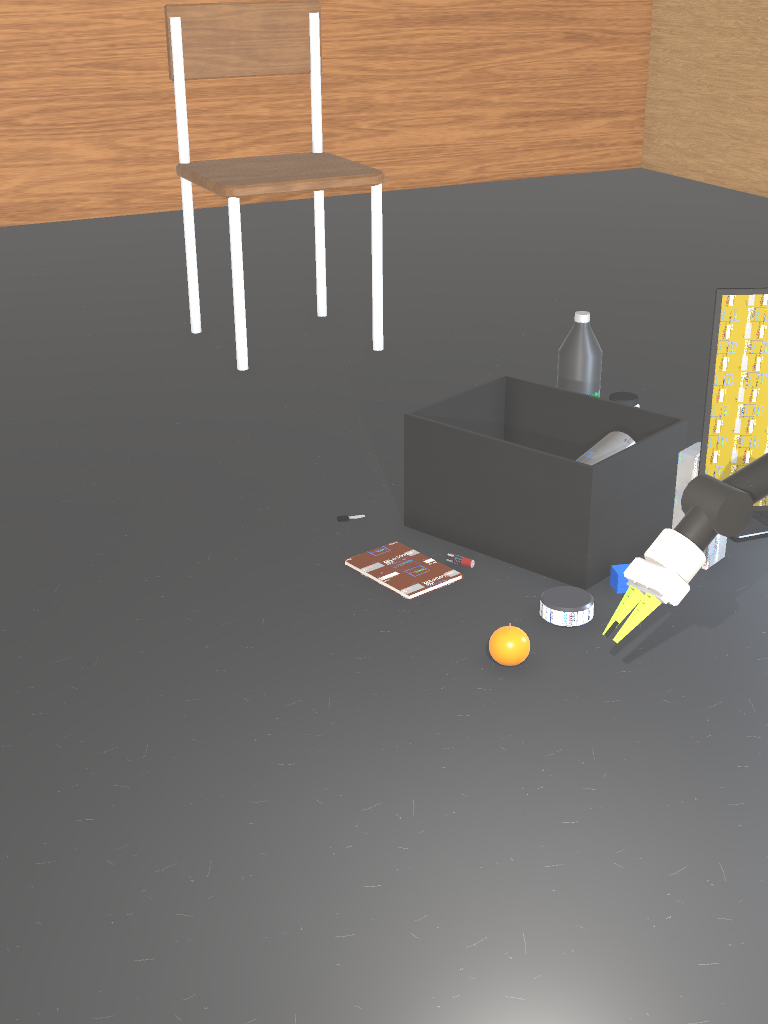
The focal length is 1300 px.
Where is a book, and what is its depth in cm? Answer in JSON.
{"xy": [403, 570], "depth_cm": 221.1}
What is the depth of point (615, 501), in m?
2.15
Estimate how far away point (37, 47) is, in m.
4.79
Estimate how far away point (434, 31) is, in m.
5.43
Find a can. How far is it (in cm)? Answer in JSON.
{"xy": [566, 606], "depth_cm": 203.2}
